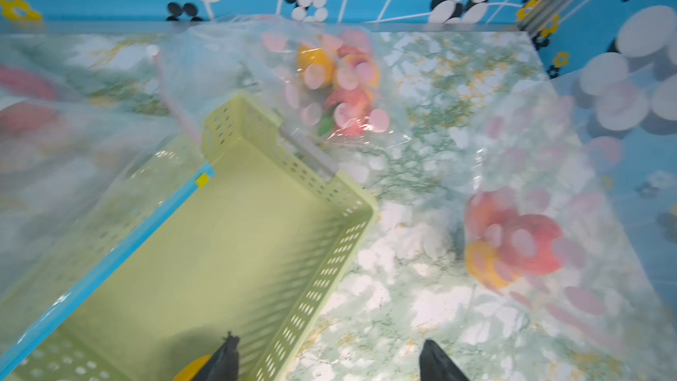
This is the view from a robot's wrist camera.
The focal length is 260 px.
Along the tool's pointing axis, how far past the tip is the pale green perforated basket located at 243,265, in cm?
19.8
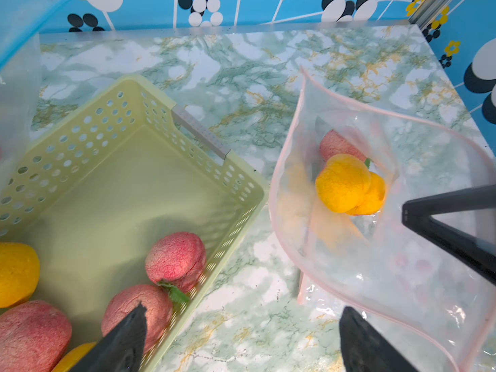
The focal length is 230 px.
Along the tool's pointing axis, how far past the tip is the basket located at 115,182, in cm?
21.4
